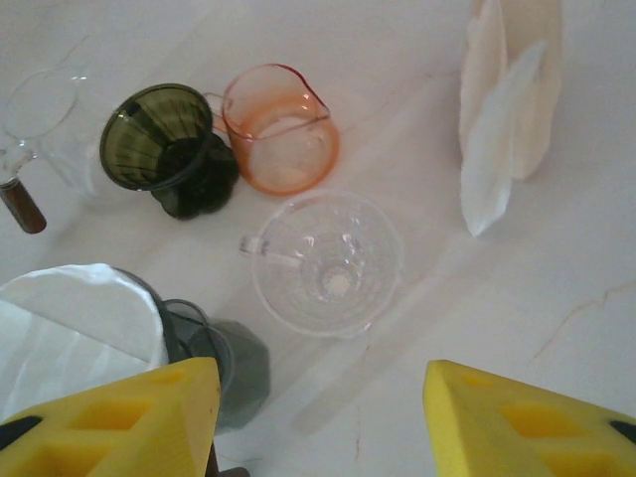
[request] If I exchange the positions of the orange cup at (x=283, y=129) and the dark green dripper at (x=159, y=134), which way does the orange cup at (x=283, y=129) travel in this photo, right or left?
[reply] left
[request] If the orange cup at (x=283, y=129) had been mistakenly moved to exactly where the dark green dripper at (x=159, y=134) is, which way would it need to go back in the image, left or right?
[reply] right
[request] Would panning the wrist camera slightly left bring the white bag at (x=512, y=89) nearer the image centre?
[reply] no
